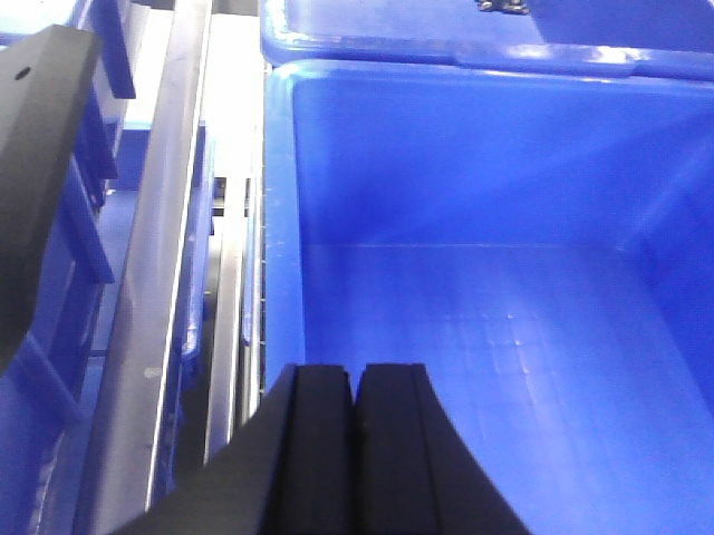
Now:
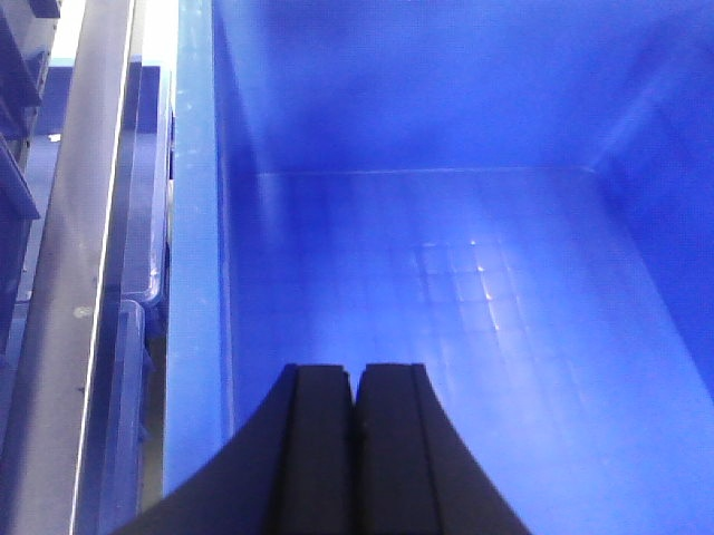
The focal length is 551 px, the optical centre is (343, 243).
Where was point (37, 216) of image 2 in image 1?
[112, 281]
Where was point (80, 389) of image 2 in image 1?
[148, 446]
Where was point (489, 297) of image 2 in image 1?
[525, 369]
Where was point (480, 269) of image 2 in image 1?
[517, 343]
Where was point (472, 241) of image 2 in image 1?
[509, 315]
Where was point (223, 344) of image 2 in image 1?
hidden
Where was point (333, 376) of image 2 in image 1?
on the gripper
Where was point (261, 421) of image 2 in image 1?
on the gripper
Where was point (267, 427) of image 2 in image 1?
on the gripper
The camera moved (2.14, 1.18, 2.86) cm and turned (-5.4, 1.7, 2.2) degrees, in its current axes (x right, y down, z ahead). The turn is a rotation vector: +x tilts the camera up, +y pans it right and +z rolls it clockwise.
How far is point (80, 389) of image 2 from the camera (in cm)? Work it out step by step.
In image 1: (148, 446)
Lens distortion: small
With the camera's turn undone = (148, 446) rotated by (5.4, -1.7, -2.2) degrees = (142, 398)
Shift in x = 142 - 80 = 62 px
Pixels from centre = 142 - 343 = -201 px
Depth = (focal length · move right - pixels from centre · move ahead) / shift = (551 · 2.14 - (-201) · 2.86) / 62 = (1179.14 - (-574.86)) / 62 = 1754 / 62 = 28.3 cm
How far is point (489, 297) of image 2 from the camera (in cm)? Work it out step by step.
In image 1: (525, 369)
Lens distortion: small
With the camera's turn undone = (525, 369) rotated by (5.4, -1.7, -2.2) degrees = (508, 308)
Shift in x = 508 - 489 = 19 px
Pixels from centre = 508 - 343 = 165 px
Depth = (focal length · move right - pixels from centre · move ahead) / shift = (551 · 2.14 - 165 · 2.86) / 19 = (1179.14 - 471.9) / 19 = 707.24 / 19 = 37.2 cm
